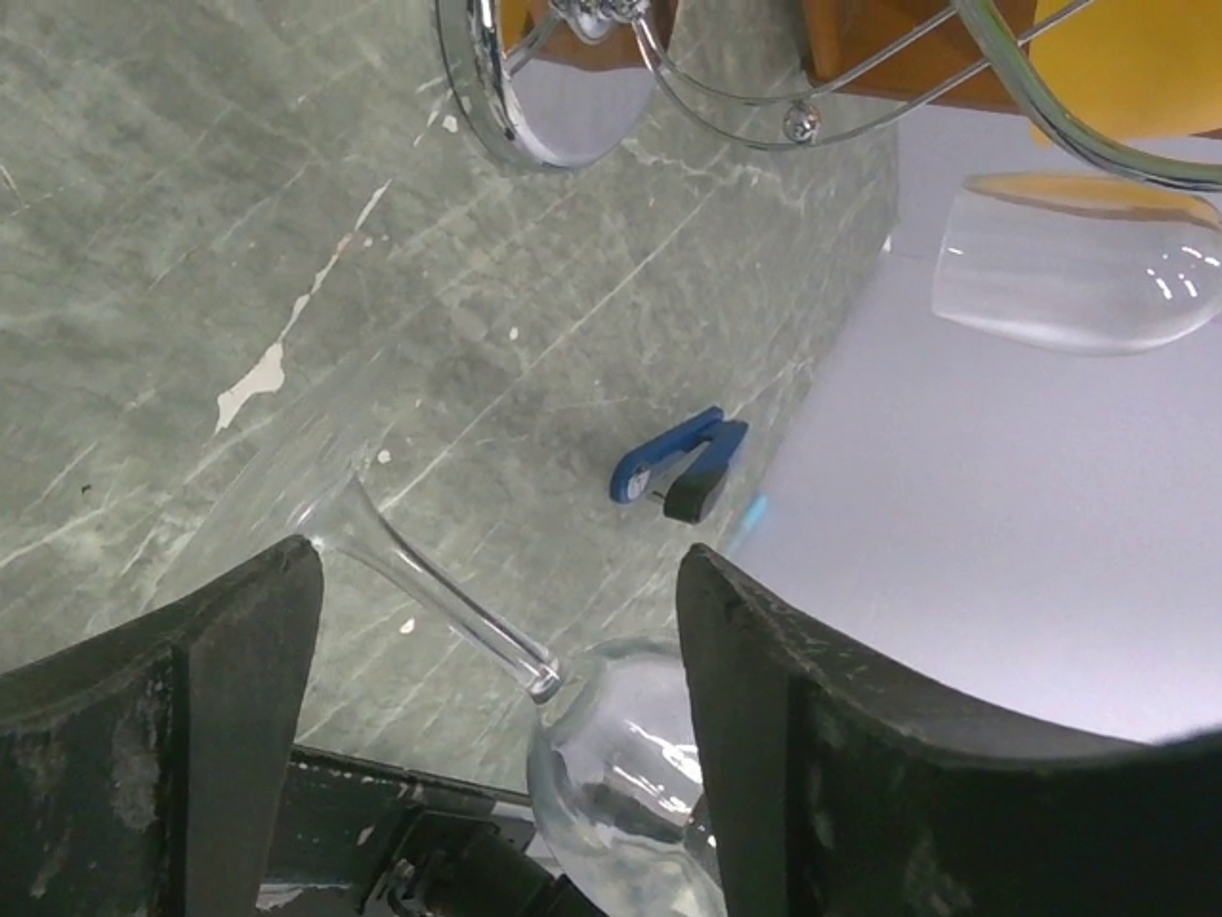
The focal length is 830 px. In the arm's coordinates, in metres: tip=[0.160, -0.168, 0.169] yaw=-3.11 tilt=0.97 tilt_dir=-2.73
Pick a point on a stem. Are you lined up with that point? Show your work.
Stem: at (342, 524)
Where the gripper would land if lowered straight down: (40, 332)
Offset right in the image ≈ 0.093 m
Offset up in the image ≈ -0.123 m
Image right, in the arm's axes = (cos(yaw), sin(yaw)) = (cos(-3.11), sin(-3.11)) = (-1.000, -0.032)
Image up, in the arm's axes = (-sin(yaw), cos(yaw)) = (0.032, -1.000)
Move = offset right × image right + offset up × image up = 0.093 × (-1.000, -0.032) + (-0.123) × (0.032, -1.000) = (-0.097, 0.120) m
Goal = tip + move = (0.160, -0.168) + (-0.097, 0.120) = (0.063, -0.048) m
Distance to move = √((-0.097)² + 0.120²) = 0.154 m
Lined up (within 0.02 m)? 0.154 ≥ 0.02, so no
